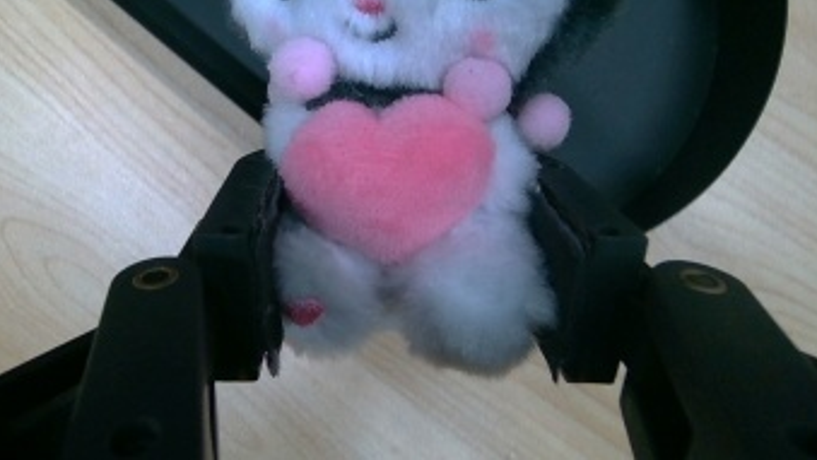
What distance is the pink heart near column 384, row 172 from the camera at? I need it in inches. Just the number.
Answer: 2.5
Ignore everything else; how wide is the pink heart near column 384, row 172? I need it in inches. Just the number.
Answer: 0.9
